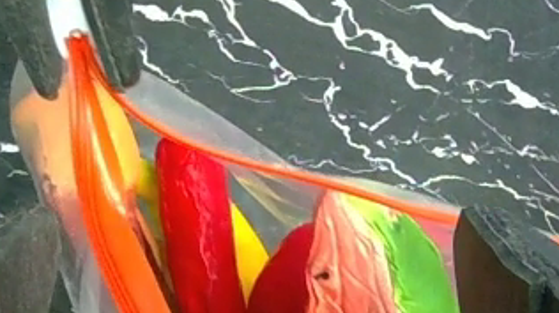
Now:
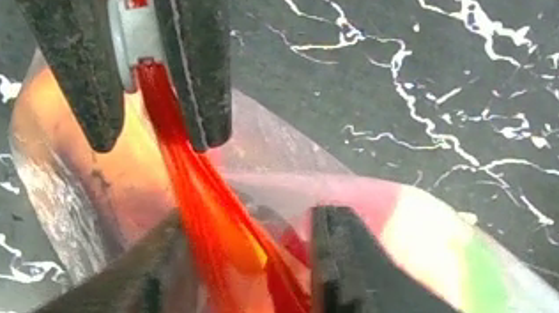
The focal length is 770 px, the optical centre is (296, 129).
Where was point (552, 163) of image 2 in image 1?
[483, 177]
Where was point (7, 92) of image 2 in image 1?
out of view
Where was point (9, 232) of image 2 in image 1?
out of view
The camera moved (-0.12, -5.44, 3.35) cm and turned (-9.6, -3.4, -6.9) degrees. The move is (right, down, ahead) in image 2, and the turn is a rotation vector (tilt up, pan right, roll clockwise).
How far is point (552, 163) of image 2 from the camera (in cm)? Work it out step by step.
Match in image 1: (483, 177)
Lens distortion: small
Without the rotation = (483, 177) rotated by (9.6, 3.4, 6.9) degrees = (533, 73)
Disparity in y = 73 - 163 = -90 px
Pixels from centre = 73 - 129 = -56 px
Depth = (focal length × move down - pixels from centre × move ahead) / disparity = (770 × (-5.44) - (-56) × 3.35) / (-90) = (-4188.8 - (-187.6)) / (-90) = -4001.2 / (-90) = 44.5 cm
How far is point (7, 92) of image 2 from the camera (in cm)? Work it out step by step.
Match in image 1: out of view, so can't triangulate
Depth ≈ 33.8 cm
